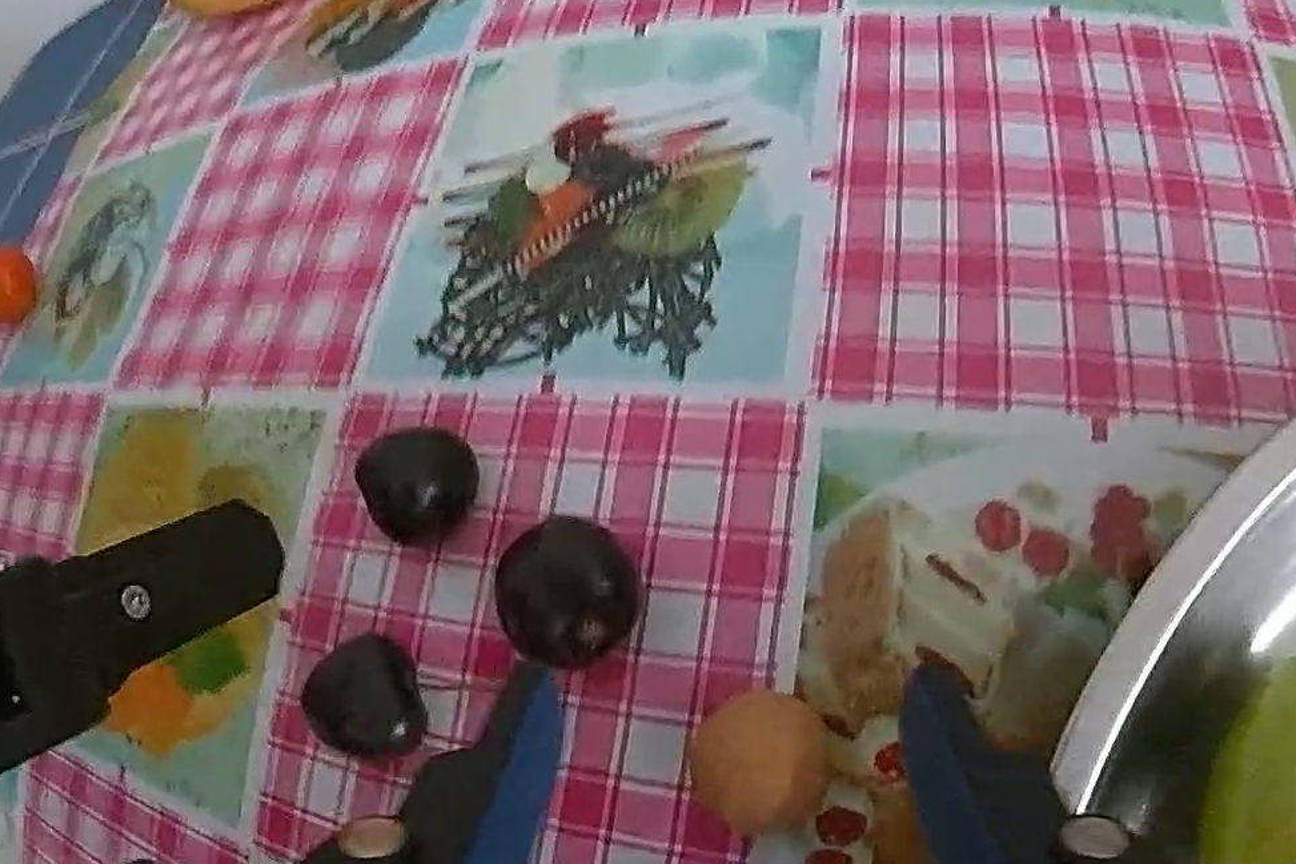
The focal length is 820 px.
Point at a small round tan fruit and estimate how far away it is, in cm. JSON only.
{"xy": [758, 758], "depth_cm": 12.9}
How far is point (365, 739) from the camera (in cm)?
15.0
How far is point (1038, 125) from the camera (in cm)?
18.1
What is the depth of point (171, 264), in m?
0.248
